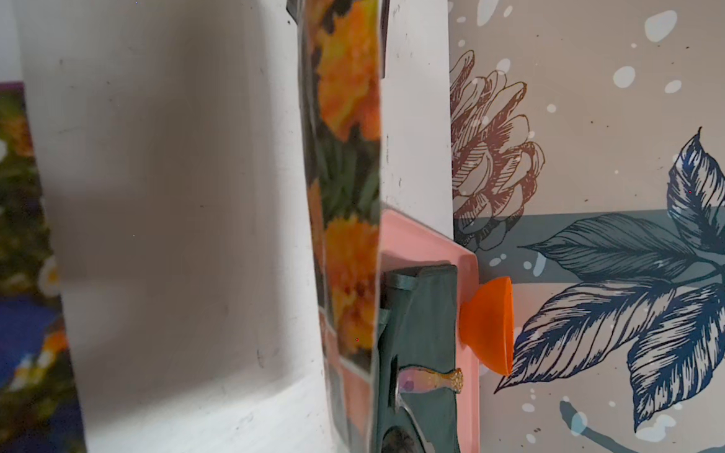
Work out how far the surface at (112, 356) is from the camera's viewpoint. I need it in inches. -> That's 4.6 inches.
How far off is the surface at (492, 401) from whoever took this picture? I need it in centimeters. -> I'd estimate 57.9 centimeters.
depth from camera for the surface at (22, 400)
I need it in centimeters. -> About 9.3 centimeters.
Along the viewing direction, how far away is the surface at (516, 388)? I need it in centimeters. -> Around 56.6 centimeters.
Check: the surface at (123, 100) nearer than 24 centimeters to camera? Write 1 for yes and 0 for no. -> 1
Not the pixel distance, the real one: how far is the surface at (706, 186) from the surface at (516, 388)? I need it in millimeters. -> Just about 319 millimeters.
